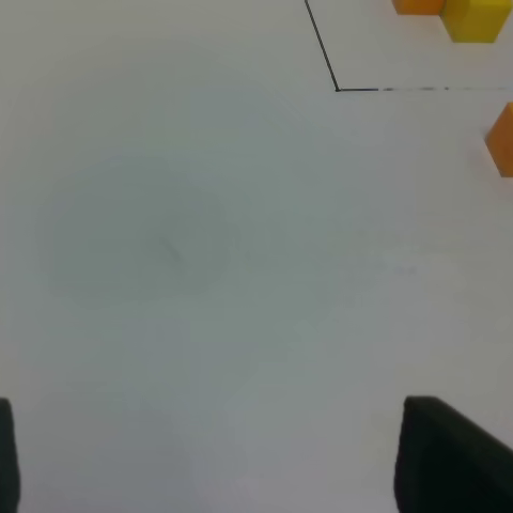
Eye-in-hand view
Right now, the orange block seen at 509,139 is 0.428 metres from the gripper tips.
